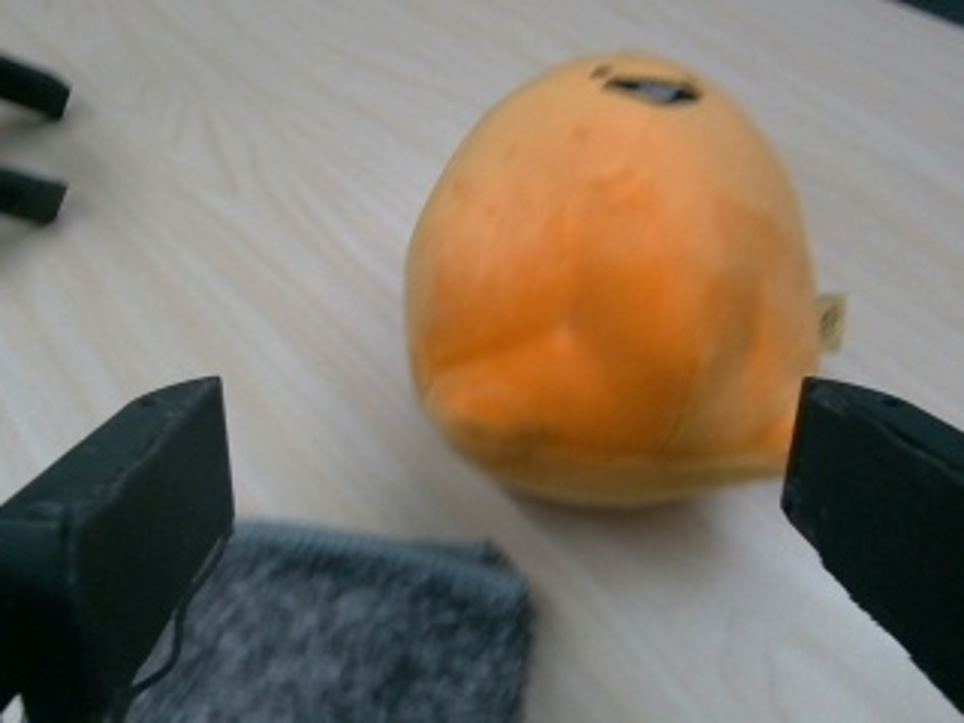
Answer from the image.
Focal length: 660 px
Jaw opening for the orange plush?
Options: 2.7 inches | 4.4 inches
4.4 inches

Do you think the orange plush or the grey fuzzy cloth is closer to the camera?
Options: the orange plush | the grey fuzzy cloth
the orange plush

